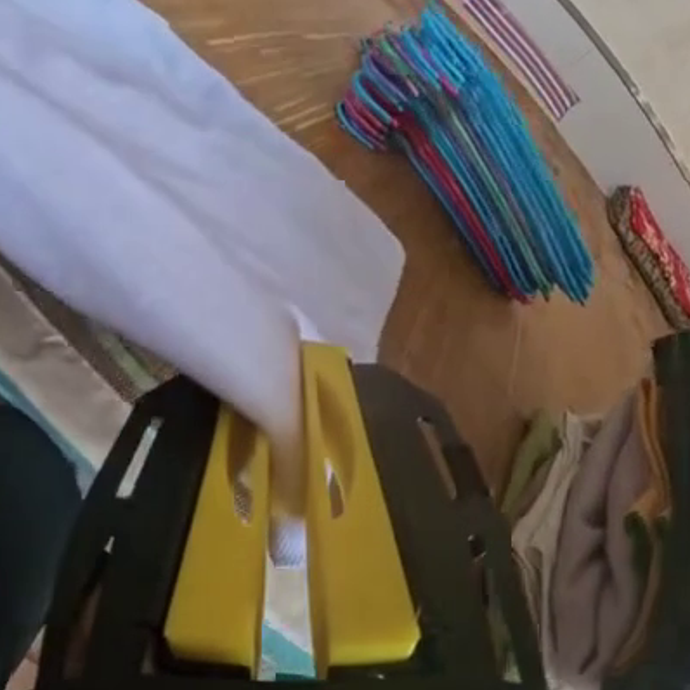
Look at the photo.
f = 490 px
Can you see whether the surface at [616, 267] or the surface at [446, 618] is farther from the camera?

the surface at [616, 267]

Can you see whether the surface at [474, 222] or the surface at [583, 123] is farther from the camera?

the surface at [583, 123]

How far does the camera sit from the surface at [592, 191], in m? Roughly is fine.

1.7 meters

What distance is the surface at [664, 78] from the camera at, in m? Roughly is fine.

1.6 meters

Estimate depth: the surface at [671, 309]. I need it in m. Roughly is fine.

1.7 meters

